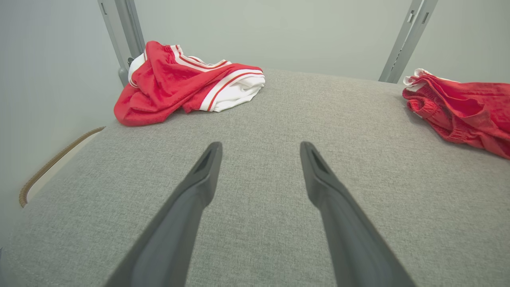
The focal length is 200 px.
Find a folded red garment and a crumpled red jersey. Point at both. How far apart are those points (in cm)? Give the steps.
Folded red garment: at (462, 111), depth ≈ 25.8 cm
Crumpled red jersey: at (175, 89), depth ≈ 30.2 cm
Offset in the image plane ≈ 41.4 cm
Depth offset = 30.2 − 25.8 = 4.4 cm
Straight-line distance = √(offset in the image plane² + depth offset²) = √(41.4² + 4.4²) = 41.6 cm
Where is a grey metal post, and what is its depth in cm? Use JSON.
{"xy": [127, 32], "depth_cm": 74.6}
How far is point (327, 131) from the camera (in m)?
0.28
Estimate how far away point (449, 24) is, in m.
0.61
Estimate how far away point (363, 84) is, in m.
0.42
